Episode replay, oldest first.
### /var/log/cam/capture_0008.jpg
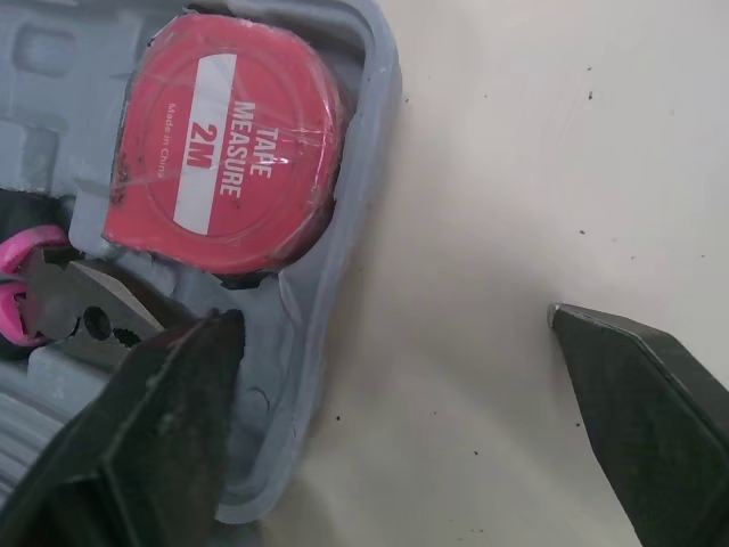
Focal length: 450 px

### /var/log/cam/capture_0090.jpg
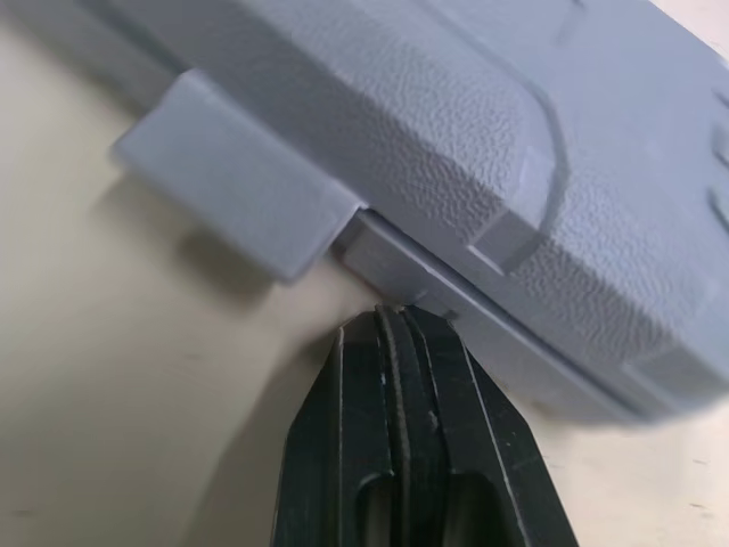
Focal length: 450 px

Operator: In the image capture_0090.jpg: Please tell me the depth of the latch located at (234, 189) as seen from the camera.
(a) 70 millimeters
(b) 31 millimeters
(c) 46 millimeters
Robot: (a) 70 millimeters
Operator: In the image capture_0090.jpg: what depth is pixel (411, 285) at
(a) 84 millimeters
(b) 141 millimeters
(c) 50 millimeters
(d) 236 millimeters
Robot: (a) 84 millimeters
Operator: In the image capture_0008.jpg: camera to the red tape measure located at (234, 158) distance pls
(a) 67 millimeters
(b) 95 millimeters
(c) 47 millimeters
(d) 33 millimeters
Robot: (b) 95 millimeters
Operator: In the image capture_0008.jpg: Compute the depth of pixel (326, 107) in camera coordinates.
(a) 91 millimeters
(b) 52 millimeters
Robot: (a) 91 millimeters
